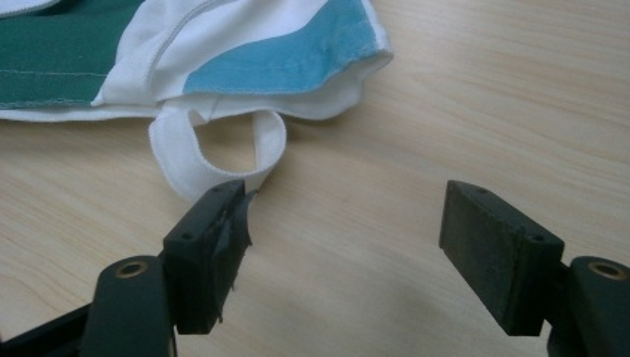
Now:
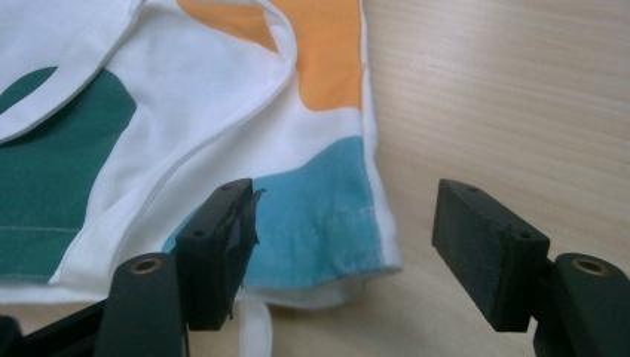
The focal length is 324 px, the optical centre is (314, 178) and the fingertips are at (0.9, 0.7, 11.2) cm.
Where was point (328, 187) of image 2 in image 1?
[330, 24]
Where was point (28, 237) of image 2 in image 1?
[66, 78]
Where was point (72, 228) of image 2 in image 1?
[103, 73]
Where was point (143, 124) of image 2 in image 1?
[159, 1]
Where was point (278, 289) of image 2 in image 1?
[289, 94]
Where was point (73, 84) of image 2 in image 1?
out of view
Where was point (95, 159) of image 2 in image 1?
[121, 19]
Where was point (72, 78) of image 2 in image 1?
out of view
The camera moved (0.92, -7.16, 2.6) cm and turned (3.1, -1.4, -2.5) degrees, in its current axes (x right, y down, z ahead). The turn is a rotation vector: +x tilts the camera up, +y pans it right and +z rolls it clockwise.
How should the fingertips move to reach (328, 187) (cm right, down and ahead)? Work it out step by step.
Same point in image 1: (330, 24)
Lens distortion: small
With the camera's turn undone = (330, 24) rotated by (-3.1, 1.4, 2.5) degrees = (344, 46)
Parallax in y = 46 − 187 = -141 px
Pixels from centre = 46 − 178 = -132 px
Depth = (focal length × move down − pixels from centre × move ahead) / parallax = (324 × (-7.16) − (-132) × 2.6) / (-141) = (-2319.84 − (-343.2)) / (-141) = -1976.64 / (-141) = 14.0 cm
Right of the camera = (x − centre x) × depth / focal length = (328 − 314) × 14.0 / 324 = 0.6 cm
Down from the camera = (y − centre y) × depth / focal length = (187 − 178) × 14.0 / 324 = 0.4 cm
Offset = (right, down, depth) − fingertips = (0.6, 0.4, 14.0) − (0.9, 0.7, 11.2) = (-0.3, -0.3, 2.8) cm
Would closing now pinch that exact spot? no
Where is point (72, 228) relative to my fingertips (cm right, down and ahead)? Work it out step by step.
Same point in image 1: (103, 73)
Lens distortion: small
With the camera's turn undone = (103, 73) rotated by (-3.1, 1.4, 2.5) degrees = (122, 85)
Parallax in y = 85 − 228 = -143 px
Pixels from centre = 85 − 178 = -93 px
Depth = (focal length × move down − pixels from centre × move ahead) / parallax = (324 × (-7.16) − (-93) × 2.6) / (-143) = (-2319.84 − (-241.8)) / (-143) = -2078.04 / (-143) = 14.5 cm
Right of the camera ≈ -11.0 cm
Down from the camera ≈ 2.3 cm
Offset = (right, down, depth) − fingertips = (-11.0, 2.3, 14.5) − (0.9, 0.7, 11.2) = (-11.9, 1.6, 3.3) cm
Would closing now pinch that exact spot? no
